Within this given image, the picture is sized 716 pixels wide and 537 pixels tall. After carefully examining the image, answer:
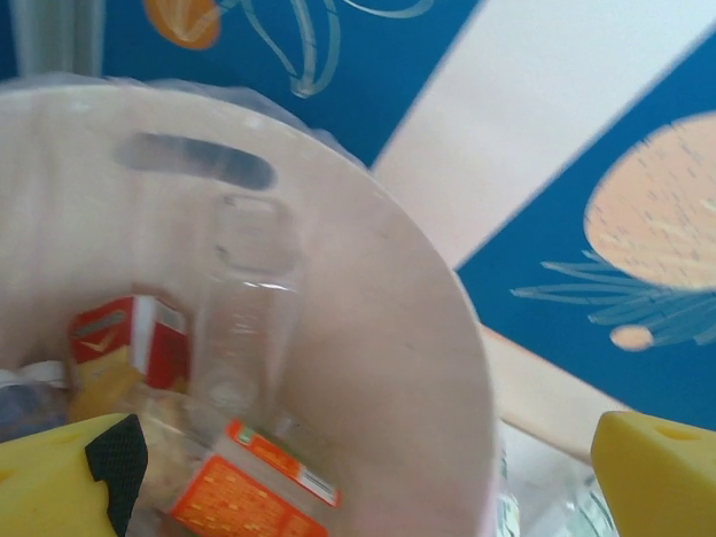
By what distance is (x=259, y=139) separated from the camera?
0.842 ft

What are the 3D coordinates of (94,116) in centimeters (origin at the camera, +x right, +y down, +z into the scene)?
(-12.5, -7.2, 21.2)

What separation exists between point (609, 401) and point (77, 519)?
0.581 metres

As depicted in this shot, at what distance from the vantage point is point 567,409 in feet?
1.836

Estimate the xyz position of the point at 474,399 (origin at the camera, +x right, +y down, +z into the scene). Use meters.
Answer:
(0.056, 0.063, 0.217)

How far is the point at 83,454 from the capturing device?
0.076m

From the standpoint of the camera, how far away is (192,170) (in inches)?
10.44

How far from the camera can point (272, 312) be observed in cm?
31.7

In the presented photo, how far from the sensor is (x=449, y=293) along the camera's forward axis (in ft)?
0.794

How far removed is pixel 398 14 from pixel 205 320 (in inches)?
9.76

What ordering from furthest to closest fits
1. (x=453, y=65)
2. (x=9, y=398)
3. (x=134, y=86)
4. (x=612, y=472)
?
(x=453, y=65), (x=9, y=398), (x=134, y=86), (x=612, y=472)

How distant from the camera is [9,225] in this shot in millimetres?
222

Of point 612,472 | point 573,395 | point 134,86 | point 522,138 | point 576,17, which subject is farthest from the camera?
point 573,395

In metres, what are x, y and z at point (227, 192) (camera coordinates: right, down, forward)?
(-0.081, -0.048, 0.282)

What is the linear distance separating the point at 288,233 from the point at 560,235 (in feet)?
0.784

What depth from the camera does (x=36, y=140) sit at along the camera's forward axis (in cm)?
20.2

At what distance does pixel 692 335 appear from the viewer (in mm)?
429

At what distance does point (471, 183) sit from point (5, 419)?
35.1cm

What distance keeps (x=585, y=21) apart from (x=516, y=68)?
4.7 centimetres

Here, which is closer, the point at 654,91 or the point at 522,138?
the point at 654,91

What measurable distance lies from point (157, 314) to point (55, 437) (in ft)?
0.808

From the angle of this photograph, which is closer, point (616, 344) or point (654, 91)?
point (654, 91)

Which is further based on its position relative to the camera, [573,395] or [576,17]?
[573,395]
